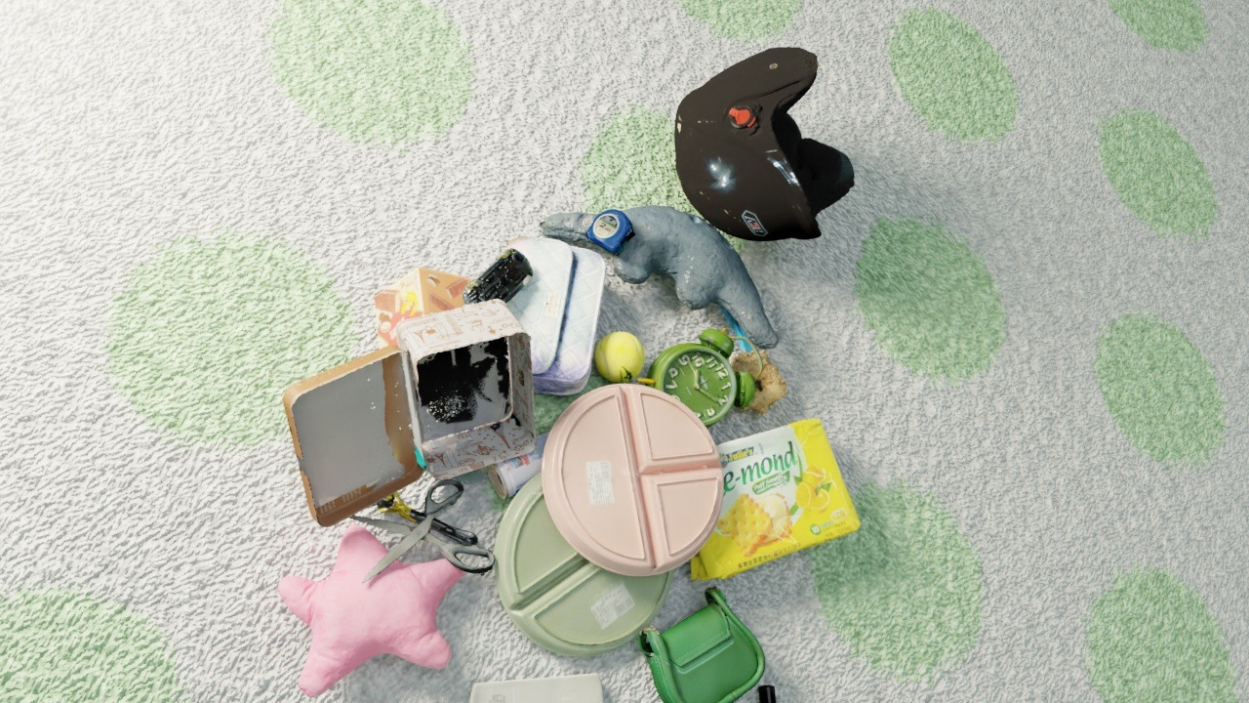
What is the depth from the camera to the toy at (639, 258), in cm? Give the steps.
Edge pixels: (539, 223), (778, 338)
Real span across the line of sight ≈ 35.5 cm
Span in pixels = √((778 - 539)² + (338 - 223)²) = 265 px
Focal length ≈ 900 px
Distance from the camera = focal length · real span / span in pixels = 900 · 35.5 / 265 = 120.6 cm
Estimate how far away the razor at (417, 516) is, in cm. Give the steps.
Edge pixels: (378, 501), (478, 543)
Real span across the line of sight ≈ 12.4 cm
Span in pixels = √((478 - 378)² + (543 - 501)²) = 108 px
Distance from the camera = focal length · real span / span in pixels = 900 · 12.4 / 108 = 103.3 cm
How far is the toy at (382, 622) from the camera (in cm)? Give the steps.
Edge pixels: (279, 582), (456, 582)
Real span across the line of sight ≈ 18.9 cm
Span in pixels = 456 - 279 = 177 px
Distance from the camera = focal length · real span / span in pixels = 900 · 18.9 / 177 = 96.1 cm
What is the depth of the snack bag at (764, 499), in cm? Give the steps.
Edge pixels: (690, 571), (856, 510)
Real span across the line of sight ≈ 22.5 cm
Span in pixels = √((856 - 690)² + (571 - 510)²) = 177 px
Distance from the camera = focal length · real span / span in pixels = 900 · 22.5 / 177 = 114.4 cm
